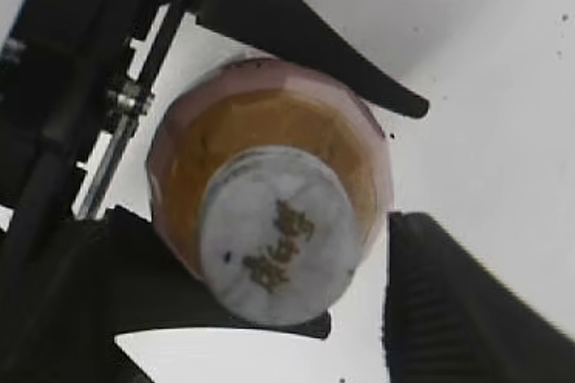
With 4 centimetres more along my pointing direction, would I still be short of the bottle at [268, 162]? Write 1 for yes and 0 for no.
0
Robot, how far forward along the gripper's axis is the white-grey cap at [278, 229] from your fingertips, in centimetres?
1.0 centimetres.
